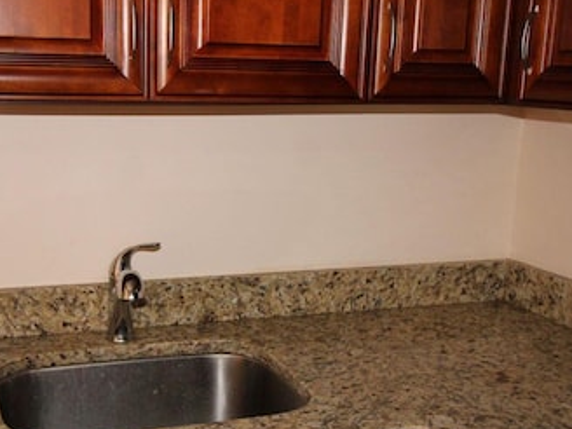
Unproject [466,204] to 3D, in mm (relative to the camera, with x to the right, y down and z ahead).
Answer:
(451, -22, 2067)

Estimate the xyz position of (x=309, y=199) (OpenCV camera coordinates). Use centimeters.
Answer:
(5, -3, 190)

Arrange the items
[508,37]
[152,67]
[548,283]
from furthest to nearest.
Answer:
[548,283], [508,37], [152,67]

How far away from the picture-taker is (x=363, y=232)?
1.97m

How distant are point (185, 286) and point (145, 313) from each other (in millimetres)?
108

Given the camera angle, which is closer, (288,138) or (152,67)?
(152,67)

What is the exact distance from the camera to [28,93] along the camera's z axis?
131cm

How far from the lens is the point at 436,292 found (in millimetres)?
2035

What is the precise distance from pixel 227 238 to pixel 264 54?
52 centimetres

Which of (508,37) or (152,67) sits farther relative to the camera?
(508,37)

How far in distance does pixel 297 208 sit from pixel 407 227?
0.30 meters

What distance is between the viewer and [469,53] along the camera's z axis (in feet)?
5.28

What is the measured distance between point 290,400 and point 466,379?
13.3 inches

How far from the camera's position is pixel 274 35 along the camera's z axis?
4.75ft

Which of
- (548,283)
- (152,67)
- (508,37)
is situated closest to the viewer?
(152,67)

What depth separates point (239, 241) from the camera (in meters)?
1.85

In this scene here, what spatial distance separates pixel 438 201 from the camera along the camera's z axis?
6.67 feet

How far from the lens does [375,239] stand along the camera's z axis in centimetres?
199

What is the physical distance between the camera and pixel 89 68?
1.34 m

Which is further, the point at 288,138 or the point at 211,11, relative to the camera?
the point at 288,138

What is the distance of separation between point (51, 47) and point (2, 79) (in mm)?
96

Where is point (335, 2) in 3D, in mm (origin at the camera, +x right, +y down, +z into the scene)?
(87, -381, 1482)

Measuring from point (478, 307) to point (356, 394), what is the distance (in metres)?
0.71
